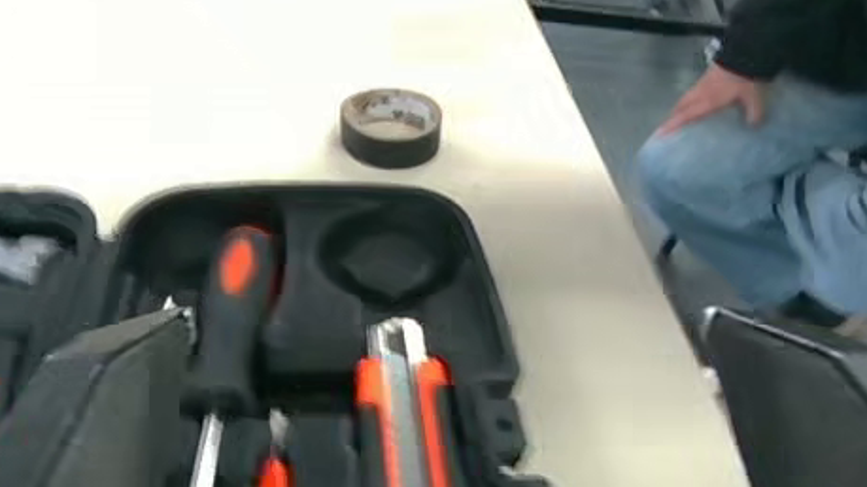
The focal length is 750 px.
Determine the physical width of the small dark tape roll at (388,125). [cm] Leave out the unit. 5.0
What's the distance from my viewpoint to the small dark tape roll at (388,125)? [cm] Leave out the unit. 38.5
